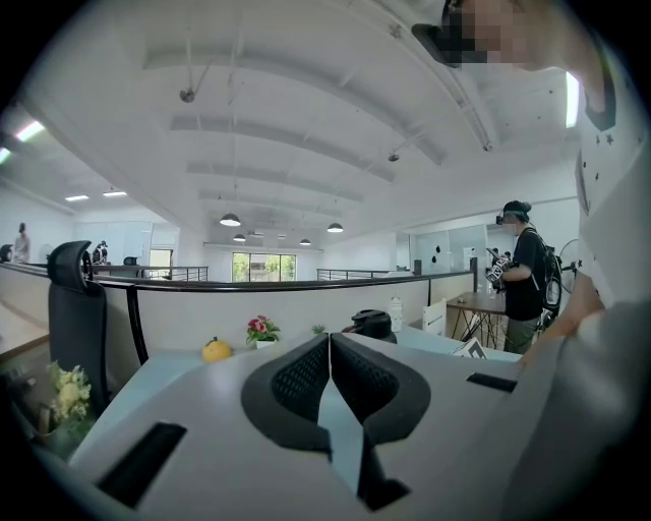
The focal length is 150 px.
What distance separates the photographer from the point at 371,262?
524.4 cm

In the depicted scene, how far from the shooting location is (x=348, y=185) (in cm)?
465.2

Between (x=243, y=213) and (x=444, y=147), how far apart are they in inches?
262.80

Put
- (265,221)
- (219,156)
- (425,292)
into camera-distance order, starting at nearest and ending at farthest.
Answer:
(425,292), (219,156), (265,221)

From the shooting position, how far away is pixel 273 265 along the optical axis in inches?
235.86

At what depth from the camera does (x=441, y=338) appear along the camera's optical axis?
60.1cm

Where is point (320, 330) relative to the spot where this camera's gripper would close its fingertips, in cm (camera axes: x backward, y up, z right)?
(-52.1, -26.3, -3.0)

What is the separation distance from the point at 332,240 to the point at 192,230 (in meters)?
5.638

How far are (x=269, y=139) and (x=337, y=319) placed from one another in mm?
3430

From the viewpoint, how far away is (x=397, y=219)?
13.893 feet

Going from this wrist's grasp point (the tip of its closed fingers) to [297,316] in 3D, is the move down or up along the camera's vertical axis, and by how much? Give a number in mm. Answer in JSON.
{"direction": "down", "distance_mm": 201}

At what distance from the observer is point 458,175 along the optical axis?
8.593 ft

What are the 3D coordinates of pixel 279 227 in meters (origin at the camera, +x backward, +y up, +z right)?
(-6.553, 1.335, -2.061)

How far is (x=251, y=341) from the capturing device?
0.498 m

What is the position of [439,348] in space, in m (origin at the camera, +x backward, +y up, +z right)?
(-0.512, -0.390, 0.487)

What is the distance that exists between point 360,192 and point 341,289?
200.79 inches

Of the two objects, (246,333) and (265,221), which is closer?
(246,333)

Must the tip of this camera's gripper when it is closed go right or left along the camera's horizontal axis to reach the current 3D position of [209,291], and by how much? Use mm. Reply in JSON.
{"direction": "left", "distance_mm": 439}

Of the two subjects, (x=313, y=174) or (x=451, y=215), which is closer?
(x=451, y=215)

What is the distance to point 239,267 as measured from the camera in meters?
5.596

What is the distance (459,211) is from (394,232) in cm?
203.9

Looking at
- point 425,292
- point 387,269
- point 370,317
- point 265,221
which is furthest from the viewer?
point 265,221

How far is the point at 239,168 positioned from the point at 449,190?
5312mm

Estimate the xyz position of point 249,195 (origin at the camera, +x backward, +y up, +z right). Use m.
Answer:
(-4.706, 2.100, -2.586)

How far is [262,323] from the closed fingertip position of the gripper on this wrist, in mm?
491

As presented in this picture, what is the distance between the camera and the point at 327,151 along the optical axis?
311.3 centimetres

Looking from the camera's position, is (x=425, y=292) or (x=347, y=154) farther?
(x=347, y=154)
